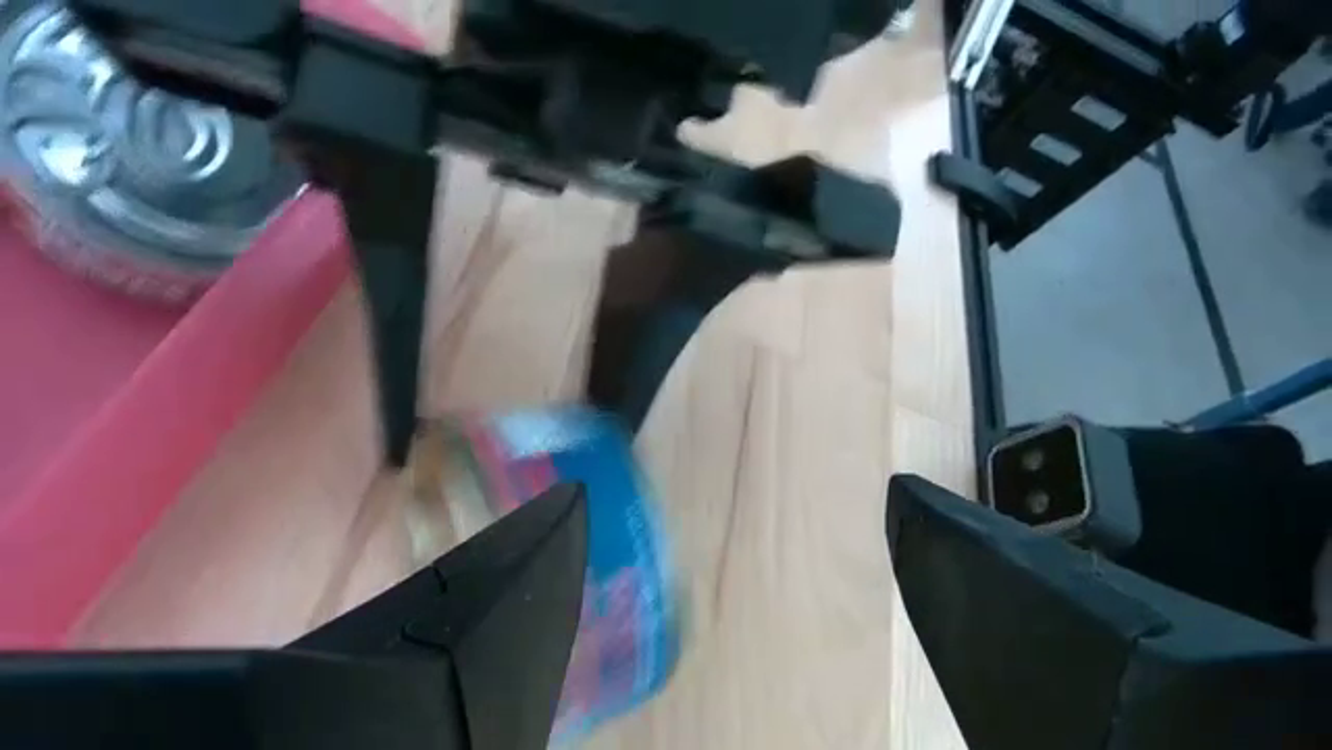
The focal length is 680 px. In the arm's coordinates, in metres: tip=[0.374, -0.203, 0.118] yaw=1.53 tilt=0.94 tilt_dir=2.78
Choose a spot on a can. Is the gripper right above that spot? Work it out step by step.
Can: pixel (604, 553)
Where the gripper would land: (636, 566)
Offset right in the image: about -0.008 m
Offset up in the image: about 0.002 m
Image right, in the arm's axes = (cos(yaw), sin(yaw)) = (cos(1.53), sin(1.53)) = (0.041, 0.999)
Image up, in the arm's axes = (-sin(yaw), cos(yaw)) = (-0.999, 0.041)
Move = offset right * image right + offset up * image up = -0.008 * (0.041, 0.999) + 0.002 * (-0.999, 0.041) = (-0.002, -0.008) m
New position = tip + move = (0.374, -0.203) + (-0.002, -0.008) = (0.372, -0.211) m
Length of the move = sqrt((-0.002)^2 + (-0.008)^2) = 0.008 m
Lined up (within 0.02 m)? 0.008 < 0.02, so yes
